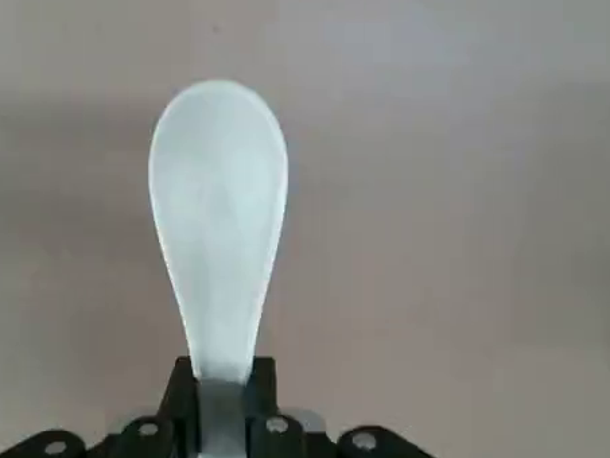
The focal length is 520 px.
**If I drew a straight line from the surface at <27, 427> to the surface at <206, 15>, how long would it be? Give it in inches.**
17.8 inches.

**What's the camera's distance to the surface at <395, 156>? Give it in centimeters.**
46.3 centimeters.

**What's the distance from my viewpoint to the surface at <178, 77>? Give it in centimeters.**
43.5 centimeters.

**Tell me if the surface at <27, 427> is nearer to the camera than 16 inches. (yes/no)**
No.

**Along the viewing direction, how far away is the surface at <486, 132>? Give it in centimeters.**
46.0 centimeters.

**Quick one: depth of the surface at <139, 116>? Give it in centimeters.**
44.3 centimeters.

